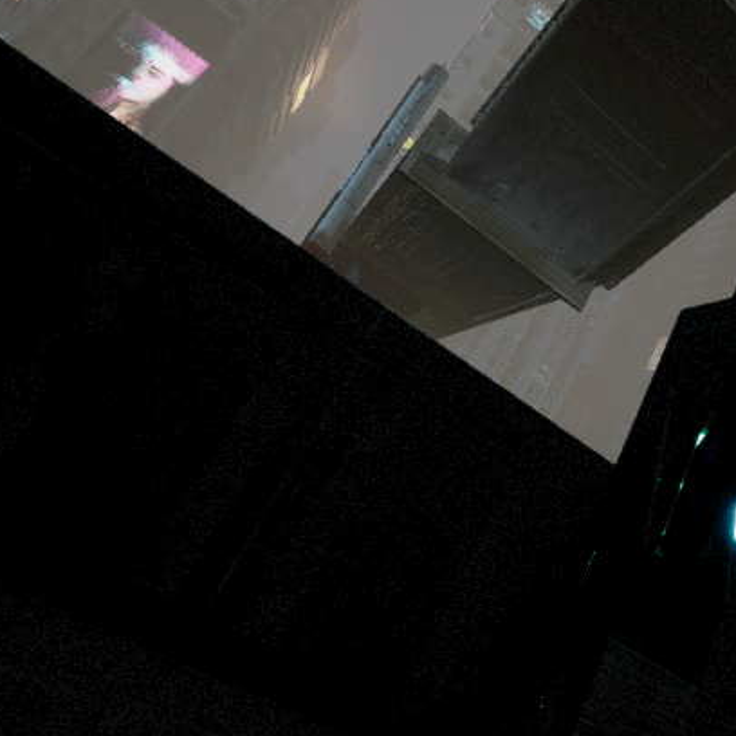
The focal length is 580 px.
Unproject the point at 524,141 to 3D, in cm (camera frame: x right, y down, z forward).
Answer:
(339, -489, 1185)

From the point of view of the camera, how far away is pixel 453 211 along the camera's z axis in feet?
42.4

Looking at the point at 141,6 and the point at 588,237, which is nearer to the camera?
the point at 588,237

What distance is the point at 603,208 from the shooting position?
1226 cm

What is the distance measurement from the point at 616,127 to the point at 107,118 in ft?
35.8

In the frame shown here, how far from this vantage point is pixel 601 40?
10.1 m

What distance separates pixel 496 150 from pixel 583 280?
3.80 m

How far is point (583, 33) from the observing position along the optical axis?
33.3 feet

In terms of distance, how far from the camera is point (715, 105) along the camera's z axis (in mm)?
10223

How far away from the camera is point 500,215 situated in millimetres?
13149

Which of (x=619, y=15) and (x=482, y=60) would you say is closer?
(x=619, y=15)

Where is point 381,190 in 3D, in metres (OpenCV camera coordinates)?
(0.48, -5.14, 16.31)

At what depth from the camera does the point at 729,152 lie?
1063 centimetres

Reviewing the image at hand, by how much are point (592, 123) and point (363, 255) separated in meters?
9.29

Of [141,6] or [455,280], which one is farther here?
[141,6]

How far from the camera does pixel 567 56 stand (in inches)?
414

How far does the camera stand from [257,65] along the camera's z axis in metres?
60.6

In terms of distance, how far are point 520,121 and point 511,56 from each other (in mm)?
72259

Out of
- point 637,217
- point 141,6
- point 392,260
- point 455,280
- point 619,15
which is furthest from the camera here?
point 141,6

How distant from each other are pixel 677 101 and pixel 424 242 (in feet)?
23.8

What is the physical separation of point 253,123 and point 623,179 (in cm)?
6785

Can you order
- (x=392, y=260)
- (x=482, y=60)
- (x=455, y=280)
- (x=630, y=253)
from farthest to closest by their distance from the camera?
(x=482, y=60), (x=392, y=260), (x=455, y=280), (x=630, y=253)

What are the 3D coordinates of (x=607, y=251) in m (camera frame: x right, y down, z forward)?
(5.68, -2.80, 12.92)
